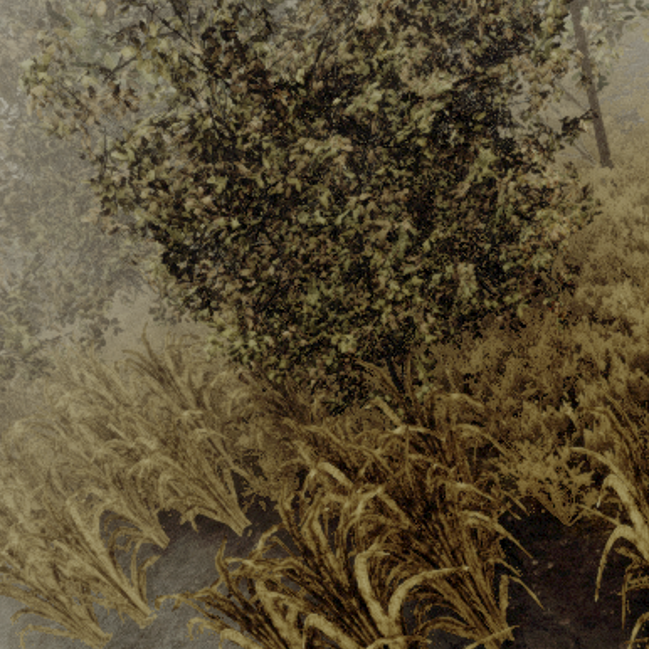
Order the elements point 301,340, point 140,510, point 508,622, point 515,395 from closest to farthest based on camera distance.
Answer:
point 508,622 < point 301,340 < point 515,395 < point 140,510

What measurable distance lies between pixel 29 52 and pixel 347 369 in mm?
6993

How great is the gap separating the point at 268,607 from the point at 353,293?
8.44 feet

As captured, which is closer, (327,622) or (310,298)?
(327,622)

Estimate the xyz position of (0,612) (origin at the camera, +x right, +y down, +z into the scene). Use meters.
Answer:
(-3.57, 3.21, 6.40)

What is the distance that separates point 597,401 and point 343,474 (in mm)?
2496

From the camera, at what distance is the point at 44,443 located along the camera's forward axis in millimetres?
6265

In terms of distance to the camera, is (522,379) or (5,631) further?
(5,631)

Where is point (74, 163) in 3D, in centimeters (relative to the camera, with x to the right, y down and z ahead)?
(-411, -269, 926)

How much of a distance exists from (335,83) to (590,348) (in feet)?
10.1

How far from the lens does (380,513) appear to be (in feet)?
11.8

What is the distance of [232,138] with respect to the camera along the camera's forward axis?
331 centimetres

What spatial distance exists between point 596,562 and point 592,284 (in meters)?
3.58

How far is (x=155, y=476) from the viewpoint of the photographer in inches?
229

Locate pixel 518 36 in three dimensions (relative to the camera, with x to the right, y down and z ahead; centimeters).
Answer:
(161, -237, 424)

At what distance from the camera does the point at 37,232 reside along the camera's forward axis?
9.03 metres

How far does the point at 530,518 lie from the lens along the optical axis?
408 cm

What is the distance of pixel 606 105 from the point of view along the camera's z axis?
10.2 metres

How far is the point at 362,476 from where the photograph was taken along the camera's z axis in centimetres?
316

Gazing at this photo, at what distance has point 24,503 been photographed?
5673 millimetres

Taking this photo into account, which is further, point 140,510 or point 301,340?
point 140,510

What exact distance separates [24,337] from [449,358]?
6.11m

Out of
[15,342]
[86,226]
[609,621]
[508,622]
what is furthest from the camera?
[86,226]
